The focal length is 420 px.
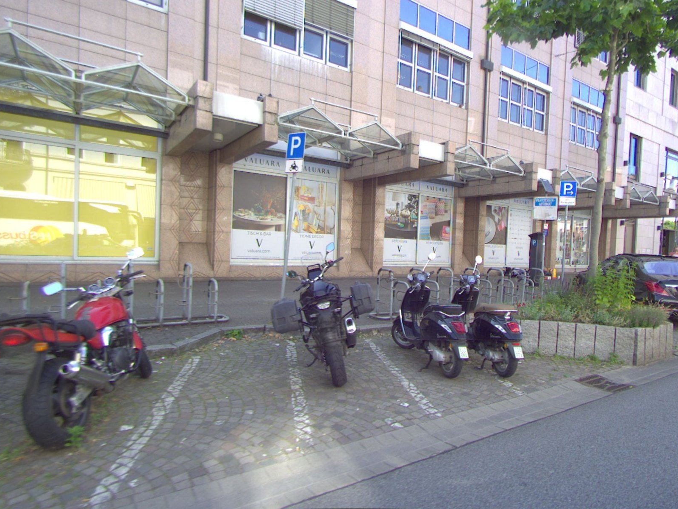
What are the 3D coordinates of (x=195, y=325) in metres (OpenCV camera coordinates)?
(-2.12, 1.02, 6.29)

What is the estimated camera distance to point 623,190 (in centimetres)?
1739

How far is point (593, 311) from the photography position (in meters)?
6.26

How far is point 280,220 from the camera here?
12.9 m

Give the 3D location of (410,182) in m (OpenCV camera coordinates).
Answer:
(2.69, -2.58, 15.49)

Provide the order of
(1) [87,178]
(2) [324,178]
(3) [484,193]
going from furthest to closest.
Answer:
(3) [484,193], (2) [324,178], (1) [87,178]

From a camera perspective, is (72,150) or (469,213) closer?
(72,150)

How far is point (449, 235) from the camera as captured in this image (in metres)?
16.6

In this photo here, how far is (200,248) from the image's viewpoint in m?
11.9

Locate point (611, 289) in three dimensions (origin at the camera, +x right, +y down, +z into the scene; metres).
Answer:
(4.43, 0.55, 6.61)

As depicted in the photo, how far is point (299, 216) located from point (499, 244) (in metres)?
10.0

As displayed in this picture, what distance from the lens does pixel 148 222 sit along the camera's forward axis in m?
11.5

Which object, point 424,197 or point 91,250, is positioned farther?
point 424,197

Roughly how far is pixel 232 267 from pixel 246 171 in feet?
8.94

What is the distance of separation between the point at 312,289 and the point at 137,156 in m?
8.74

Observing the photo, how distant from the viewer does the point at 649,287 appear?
8.86m

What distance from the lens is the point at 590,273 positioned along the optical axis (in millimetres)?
6807

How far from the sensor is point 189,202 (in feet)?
39.2

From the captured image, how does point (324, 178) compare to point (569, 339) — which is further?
point (324, 178)

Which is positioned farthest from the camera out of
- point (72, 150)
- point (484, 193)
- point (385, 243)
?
point (484, 193)

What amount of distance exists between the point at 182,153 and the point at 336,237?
5.15 metres

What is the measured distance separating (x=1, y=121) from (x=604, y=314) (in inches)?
502

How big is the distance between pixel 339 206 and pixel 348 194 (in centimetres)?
49
